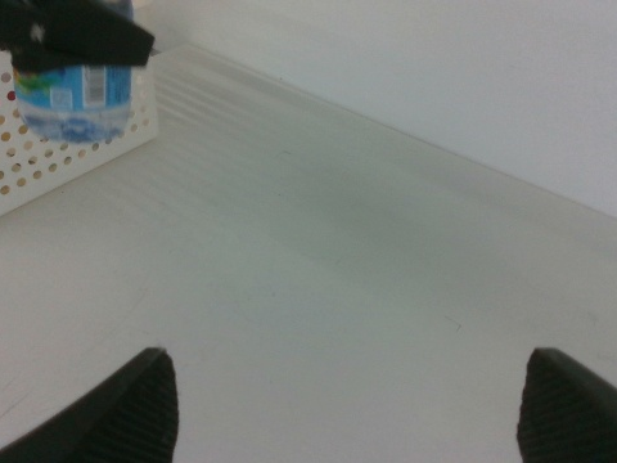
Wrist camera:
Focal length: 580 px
Operator: Determine whether the bottle at <77, 95> is positioned farther from the camera than the surface at <381, 35>. Return a boolean.
Robot: False
Operator: Which is further off, the surface at <339, 230> or the surface at <402, 89>?
Robot: The surface at <402, 89>
Operator: How much farther from the camera is the surface at <498, 30> than the surface at <467, 387>?
Robot: 12.9 centimeters
Operator: From where this photo was taken, how far away is the surface at <90, 25>?
Robot: 30.3 centimeters
Operator: Range to the surface at <72, 345>?
Robot: 43.5 centimeters
